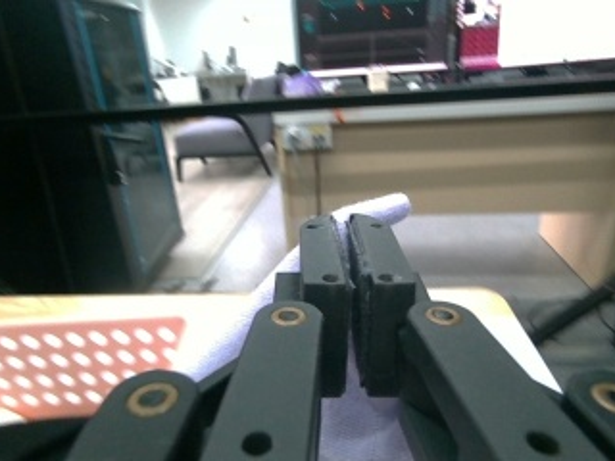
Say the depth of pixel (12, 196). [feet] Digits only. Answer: 4.2
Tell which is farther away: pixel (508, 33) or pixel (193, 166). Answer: pixel (193, 166)
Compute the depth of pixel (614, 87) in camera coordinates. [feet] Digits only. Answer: 3.1
